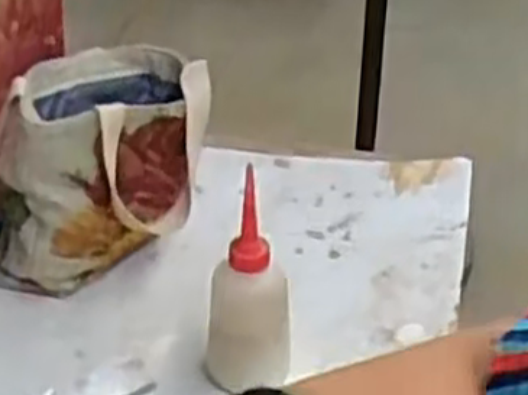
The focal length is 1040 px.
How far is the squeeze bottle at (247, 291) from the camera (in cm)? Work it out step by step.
Endpoints: (248, 163), (248, 389)
Real size: about 16.4 cm
Size in the image = 389 - 163 = 226 px
Distance = focal length * real size / size in the image = 1040 * 16.4 / 226 = 75.5 cm
